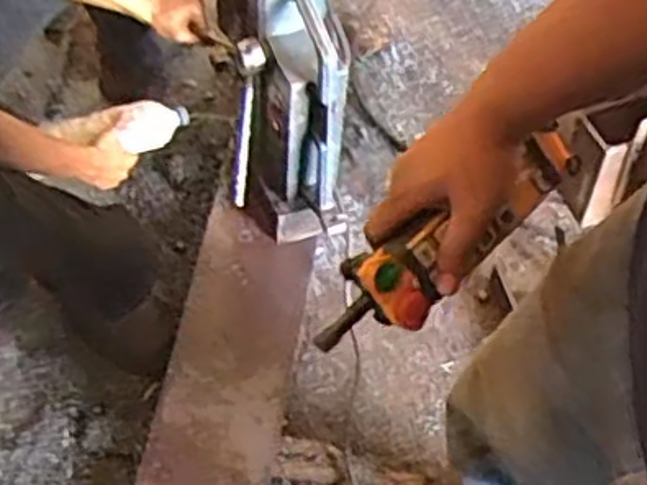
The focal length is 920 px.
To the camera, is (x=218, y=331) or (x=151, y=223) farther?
(x=151, y=223)

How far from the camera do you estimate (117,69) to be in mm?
1956

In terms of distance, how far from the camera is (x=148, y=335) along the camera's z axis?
1602mm

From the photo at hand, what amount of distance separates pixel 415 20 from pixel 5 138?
42.67 inches

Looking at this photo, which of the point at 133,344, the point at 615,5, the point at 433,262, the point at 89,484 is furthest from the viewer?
the point at 133,344

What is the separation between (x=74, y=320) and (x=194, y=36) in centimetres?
52.5

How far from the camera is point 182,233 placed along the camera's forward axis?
5.724 feet

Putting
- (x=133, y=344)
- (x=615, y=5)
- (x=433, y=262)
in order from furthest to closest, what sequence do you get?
(x=133, y=344) → (x=433, y=262) → (x=615, y=5)

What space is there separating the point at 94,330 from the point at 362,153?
645 millimetres

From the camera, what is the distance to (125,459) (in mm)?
1458

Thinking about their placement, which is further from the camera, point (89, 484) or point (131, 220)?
point (131, 220)

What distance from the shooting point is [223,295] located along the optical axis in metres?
1.572

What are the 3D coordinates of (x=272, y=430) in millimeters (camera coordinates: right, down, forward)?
(-80, 294, 1447)

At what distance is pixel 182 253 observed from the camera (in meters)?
1.729

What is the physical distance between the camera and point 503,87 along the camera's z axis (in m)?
0.582

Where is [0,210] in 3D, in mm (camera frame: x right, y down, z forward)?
(-516, -51, 1484)

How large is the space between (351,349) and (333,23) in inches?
22.15

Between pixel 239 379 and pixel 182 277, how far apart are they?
30.2 centimetres

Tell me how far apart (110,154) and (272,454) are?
0.549 metres

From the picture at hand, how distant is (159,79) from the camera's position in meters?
2.022

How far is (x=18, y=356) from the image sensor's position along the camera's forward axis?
1.593 metres

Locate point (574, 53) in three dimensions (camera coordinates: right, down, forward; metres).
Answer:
(0.151, -0.114, 0.554)

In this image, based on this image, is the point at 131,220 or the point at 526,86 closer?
the point at 526,86
